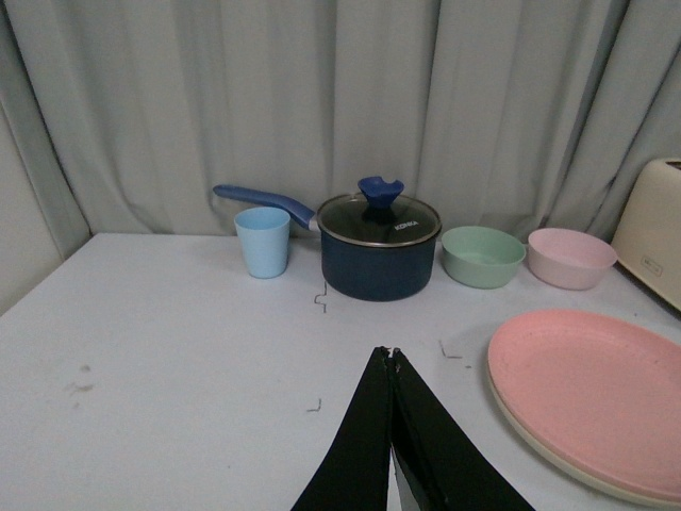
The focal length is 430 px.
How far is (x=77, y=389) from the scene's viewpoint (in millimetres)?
433

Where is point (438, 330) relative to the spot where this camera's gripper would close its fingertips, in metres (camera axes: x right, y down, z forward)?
(0.111, 0.063, 0.417)

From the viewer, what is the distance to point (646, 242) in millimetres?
594

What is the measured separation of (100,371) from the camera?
0.455 metres

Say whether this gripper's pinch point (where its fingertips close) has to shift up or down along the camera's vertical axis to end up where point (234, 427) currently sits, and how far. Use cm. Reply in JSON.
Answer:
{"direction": "down", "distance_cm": 13.3}

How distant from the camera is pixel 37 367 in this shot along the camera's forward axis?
45.7cm

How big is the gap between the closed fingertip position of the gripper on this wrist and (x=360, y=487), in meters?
0.042

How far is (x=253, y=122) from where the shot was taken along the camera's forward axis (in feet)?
1.920

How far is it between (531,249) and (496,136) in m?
0.172

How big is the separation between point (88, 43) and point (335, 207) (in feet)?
1.238

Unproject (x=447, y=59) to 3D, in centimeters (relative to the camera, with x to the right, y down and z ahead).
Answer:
(13.3, -25.2, 52.5)

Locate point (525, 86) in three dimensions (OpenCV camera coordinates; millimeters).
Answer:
(245, -232, 560)

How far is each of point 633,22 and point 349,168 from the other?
15.38 inches

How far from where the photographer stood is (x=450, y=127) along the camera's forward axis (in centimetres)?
58.0

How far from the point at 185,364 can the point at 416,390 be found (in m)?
0.433

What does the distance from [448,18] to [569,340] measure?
0.400 metres

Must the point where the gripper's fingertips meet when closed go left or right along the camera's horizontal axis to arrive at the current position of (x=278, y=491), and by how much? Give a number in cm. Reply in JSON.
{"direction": "left", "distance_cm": 5.9}

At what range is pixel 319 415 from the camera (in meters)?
0.407

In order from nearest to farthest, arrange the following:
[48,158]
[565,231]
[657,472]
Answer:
[657,472] → [48,158] → [565,231]

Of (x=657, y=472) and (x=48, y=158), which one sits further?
(x=48, y=158)

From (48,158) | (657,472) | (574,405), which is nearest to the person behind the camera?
(657,472)

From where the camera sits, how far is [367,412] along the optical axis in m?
0.076

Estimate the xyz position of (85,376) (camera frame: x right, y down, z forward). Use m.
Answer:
(-0.271, 0.122, 0.447)

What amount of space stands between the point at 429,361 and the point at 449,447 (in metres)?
0.419

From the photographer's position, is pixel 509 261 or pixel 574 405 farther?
pixel 509 261

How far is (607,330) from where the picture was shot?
0.478m

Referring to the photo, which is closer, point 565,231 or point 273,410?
point 273,410
